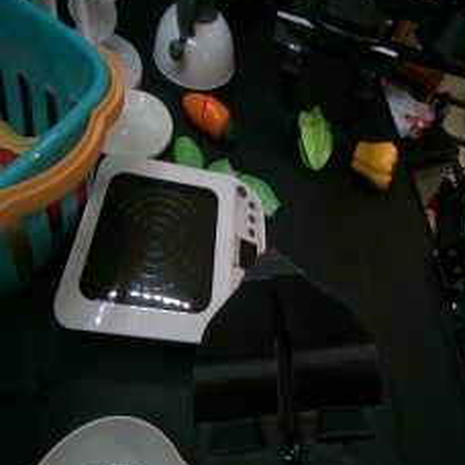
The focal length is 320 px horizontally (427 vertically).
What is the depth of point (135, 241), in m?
0.288
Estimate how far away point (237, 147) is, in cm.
41.8
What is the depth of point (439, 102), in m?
0.891
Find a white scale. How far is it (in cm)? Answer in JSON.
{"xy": [153, 243], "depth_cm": 29.1}
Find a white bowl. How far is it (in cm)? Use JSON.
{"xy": [102, 447], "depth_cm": 21.5}
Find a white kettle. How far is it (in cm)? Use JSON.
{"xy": [200, 27], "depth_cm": 42.7}
